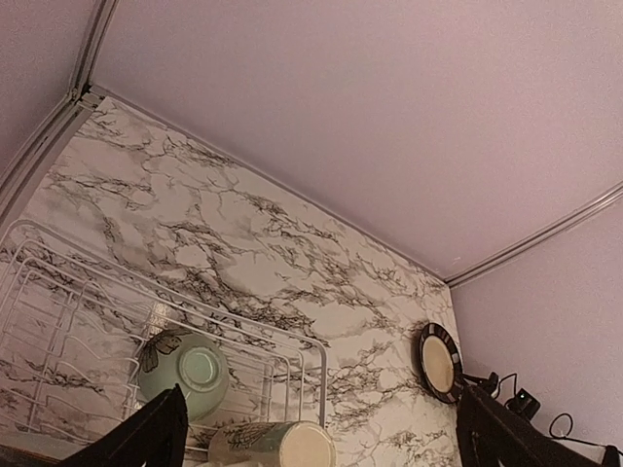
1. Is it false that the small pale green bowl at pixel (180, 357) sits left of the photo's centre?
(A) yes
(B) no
(B)
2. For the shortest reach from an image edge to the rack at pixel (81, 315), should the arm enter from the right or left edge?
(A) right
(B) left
(B)
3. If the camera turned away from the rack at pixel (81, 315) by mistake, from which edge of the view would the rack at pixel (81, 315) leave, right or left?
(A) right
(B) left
(B)
